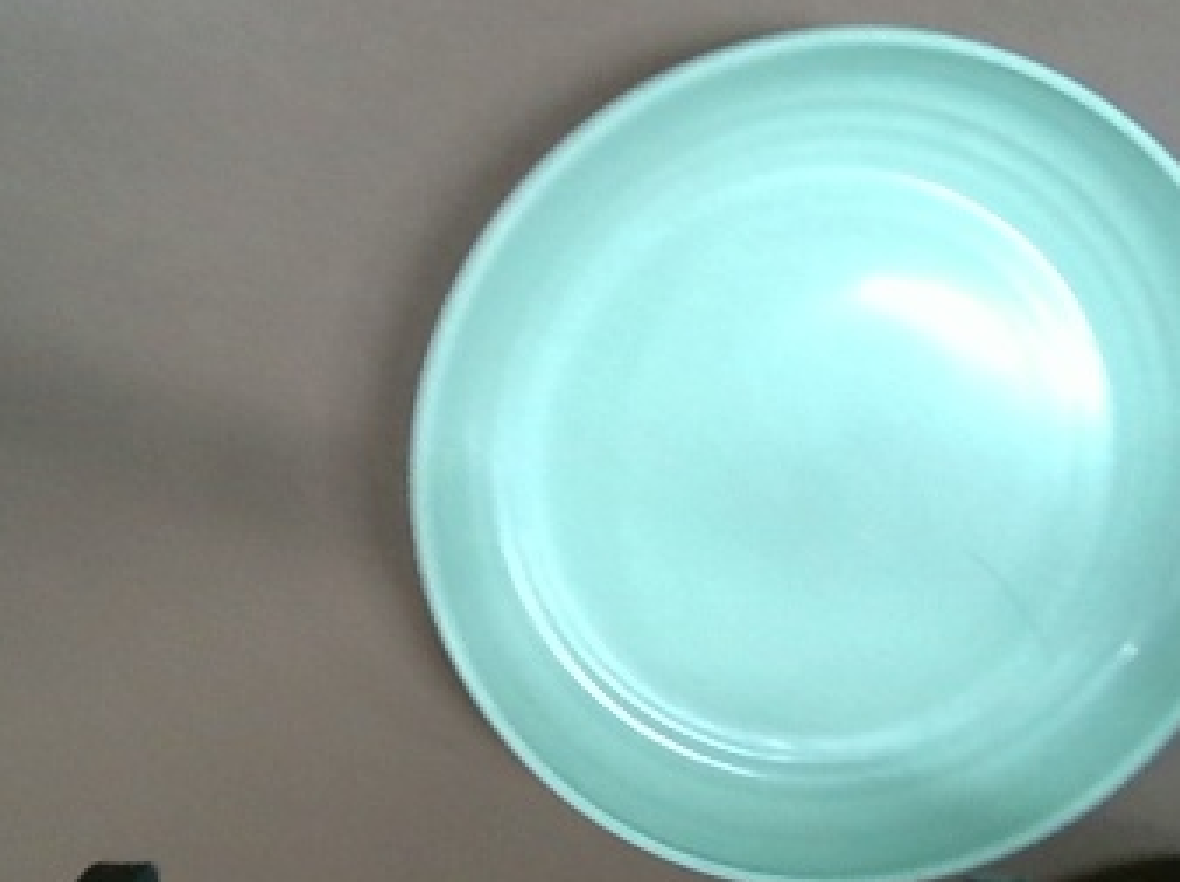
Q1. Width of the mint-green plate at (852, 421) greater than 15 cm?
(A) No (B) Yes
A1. B

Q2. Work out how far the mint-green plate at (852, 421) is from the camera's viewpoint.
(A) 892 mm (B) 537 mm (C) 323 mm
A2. C

